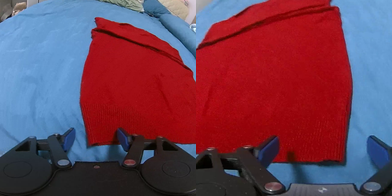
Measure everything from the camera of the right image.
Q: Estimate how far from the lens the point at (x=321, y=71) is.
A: Looks like 24.5 centimeters.
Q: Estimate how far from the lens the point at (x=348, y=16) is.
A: Looks like 33.7 centimeters.
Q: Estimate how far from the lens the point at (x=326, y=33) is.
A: Looks like 30.4 centimeters.
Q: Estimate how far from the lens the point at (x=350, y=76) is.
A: Looks like 22.4 centimeters.
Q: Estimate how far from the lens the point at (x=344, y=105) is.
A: Looks like 19.9 centimeters.
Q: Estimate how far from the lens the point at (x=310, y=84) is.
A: Looks like 23.6 centimeters.
